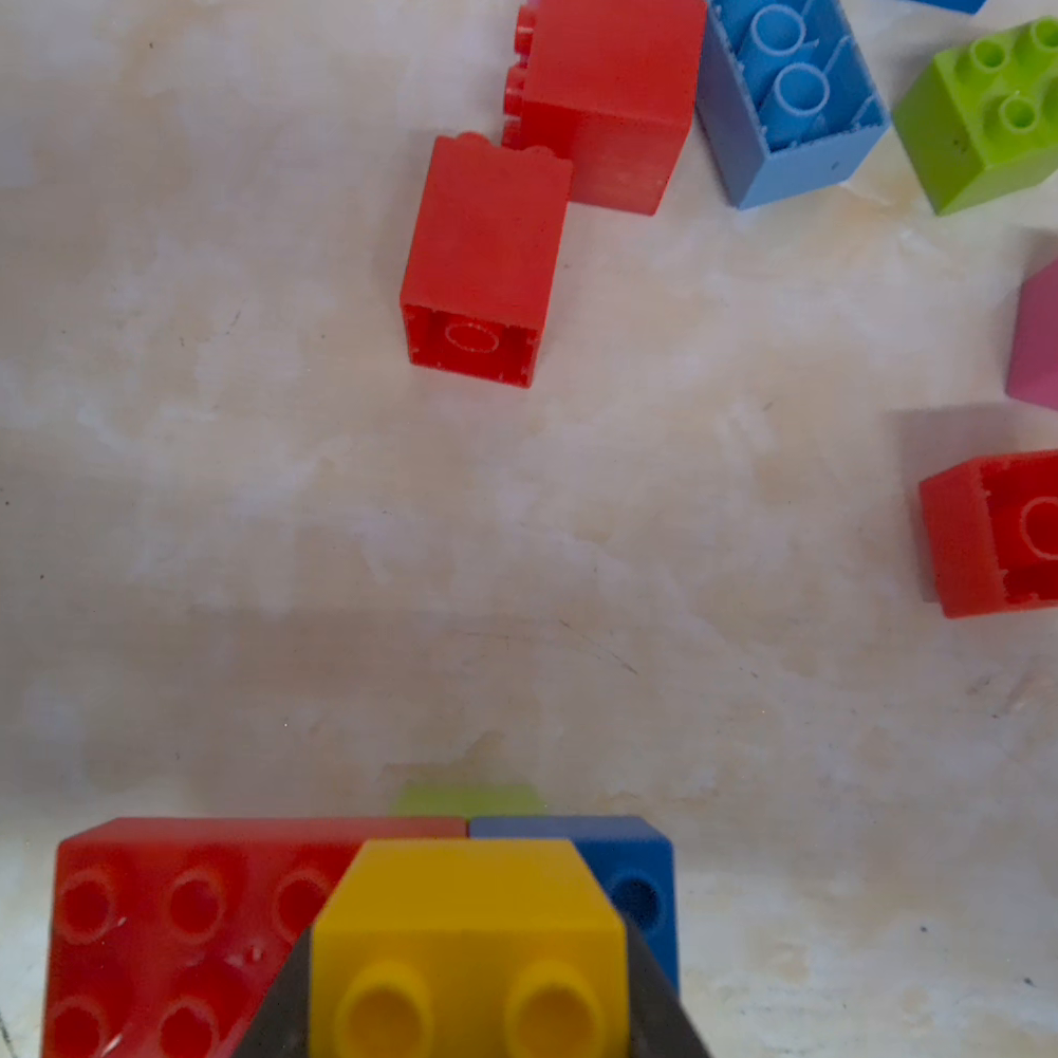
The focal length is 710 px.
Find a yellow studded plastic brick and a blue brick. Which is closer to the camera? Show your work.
Yellow studded plastic brick: pixel (470, 975), depth ≈ 7.1 cm
Blue brick: pixel (795, 116), depth ≈ 17.1 cm
Comparison: 7.1 < 17.1
Answer: yellow studded plastic brick
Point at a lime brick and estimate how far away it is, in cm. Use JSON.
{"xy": [992, 116], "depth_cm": 17.1}
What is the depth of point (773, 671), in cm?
17.2
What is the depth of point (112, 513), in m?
0.18
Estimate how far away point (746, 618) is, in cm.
17.4
